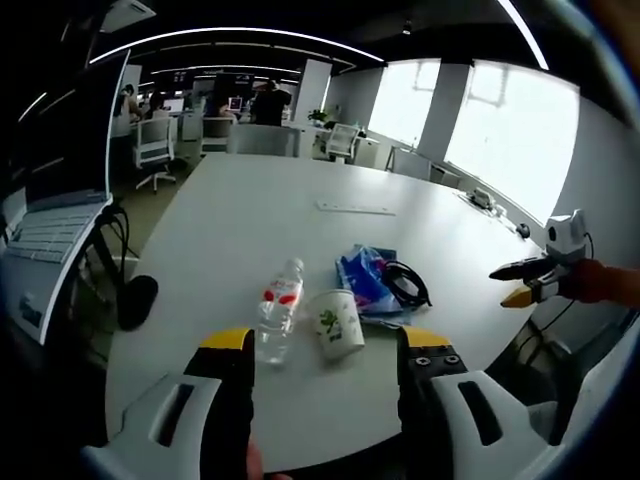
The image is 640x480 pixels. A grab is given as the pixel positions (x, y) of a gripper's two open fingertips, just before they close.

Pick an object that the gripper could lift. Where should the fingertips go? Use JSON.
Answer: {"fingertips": [[307, 331], [361, 323]]}

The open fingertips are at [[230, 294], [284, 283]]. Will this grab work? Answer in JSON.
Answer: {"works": false, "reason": "finger_hits_object"}

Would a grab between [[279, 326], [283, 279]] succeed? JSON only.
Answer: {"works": false, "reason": "too_narrow"}

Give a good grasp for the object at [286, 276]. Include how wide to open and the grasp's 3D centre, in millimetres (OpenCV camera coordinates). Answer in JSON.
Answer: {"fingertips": [[261, 295], [305, 299]], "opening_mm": 65, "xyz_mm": [-63, 87, 298]}

